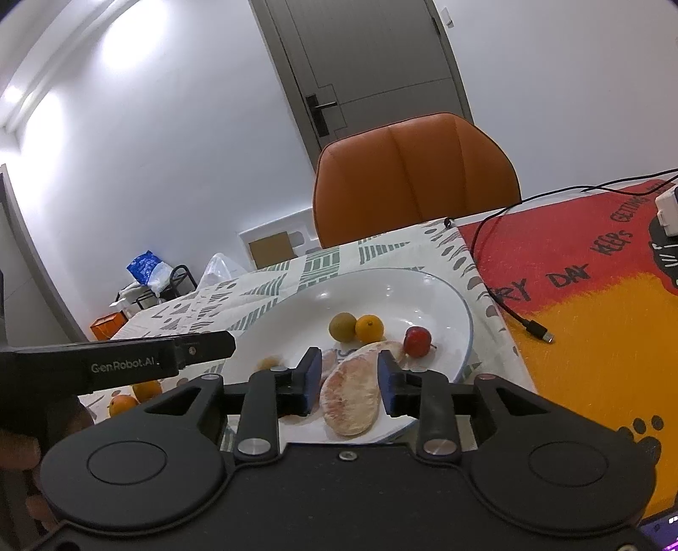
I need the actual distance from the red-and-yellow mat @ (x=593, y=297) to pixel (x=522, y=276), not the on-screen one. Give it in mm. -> It comes to 84 mm.
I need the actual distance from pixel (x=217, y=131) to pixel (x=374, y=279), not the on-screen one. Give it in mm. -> It comes to 1623 mm.
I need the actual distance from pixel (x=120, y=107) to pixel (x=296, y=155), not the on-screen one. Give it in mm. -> It comes to 1256 mm.
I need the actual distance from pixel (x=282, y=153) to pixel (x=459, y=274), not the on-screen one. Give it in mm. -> It comes to 1495 mm.
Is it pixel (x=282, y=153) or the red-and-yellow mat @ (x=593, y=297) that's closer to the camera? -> It's the red-and-yellow mat @ (x=593, y=297).
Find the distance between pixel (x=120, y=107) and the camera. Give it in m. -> Looks like 1.377 m.
